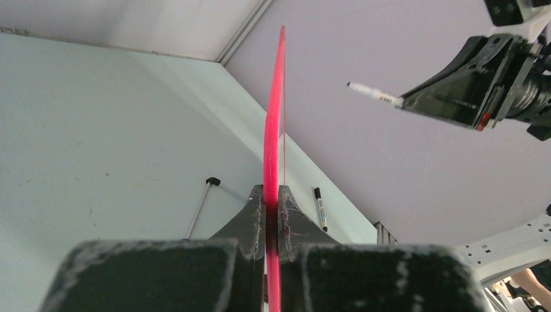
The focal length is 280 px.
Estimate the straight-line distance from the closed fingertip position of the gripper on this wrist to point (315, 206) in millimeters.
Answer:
526

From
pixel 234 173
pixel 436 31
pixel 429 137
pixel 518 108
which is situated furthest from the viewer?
pixel 429 137

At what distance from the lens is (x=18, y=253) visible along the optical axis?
0.229 metres

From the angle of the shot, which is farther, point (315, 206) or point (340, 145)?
point (340, 145)

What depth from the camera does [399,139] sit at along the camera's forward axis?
2.620ft

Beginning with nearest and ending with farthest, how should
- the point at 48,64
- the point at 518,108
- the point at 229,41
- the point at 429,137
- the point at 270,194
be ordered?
the point at 270,194, the point at 518,108, the point at 48,64, the point at 429,137, the point at 229,41

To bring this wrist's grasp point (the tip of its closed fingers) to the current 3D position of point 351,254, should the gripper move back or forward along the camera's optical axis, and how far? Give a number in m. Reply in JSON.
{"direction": "back", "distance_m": 0.115}

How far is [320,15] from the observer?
793 millimetres

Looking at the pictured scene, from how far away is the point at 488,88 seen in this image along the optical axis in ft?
0.970

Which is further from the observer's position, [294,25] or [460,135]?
[294,25]

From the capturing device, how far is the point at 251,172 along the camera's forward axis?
0.570m

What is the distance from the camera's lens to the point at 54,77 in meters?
0.385

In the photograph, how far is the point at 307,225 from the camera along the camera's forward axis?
3.54 inches

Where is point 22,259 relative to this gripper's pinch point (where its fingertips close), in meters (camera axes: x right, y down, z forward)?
(-0.209, 0.066, 0.080)

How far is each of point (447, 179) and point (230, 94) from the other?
652 mm

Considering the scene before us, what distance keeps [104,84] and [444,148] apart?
81.0 centimetres

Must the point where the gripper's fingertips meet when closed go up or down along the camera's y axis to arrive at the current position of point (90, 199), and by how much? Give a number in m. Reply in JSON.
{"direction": "down", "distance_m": 0.028}

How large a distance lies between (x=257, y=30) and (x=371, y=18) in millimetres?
335

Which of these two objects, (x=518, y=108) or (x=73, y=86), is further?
(x=73, y=86)

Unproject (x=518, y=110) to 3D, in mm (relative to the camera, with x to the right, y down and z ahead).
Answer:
(273, -52, 314)

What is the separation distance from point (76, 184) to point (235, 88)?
0.586 m

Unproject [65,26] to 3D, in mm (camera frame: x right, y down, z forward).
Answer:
(-350, -215, 457)

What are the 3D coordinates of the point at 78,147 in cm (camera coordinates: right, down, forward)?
(-24.1, -1.1, 33.5)

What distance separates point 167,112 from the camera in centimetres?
51.3

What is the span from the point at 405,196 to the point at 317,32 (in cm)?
54.9

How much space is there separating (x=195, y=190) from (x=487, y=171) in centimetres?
76.2

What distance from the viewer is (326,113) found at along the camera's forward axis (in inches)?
33.37
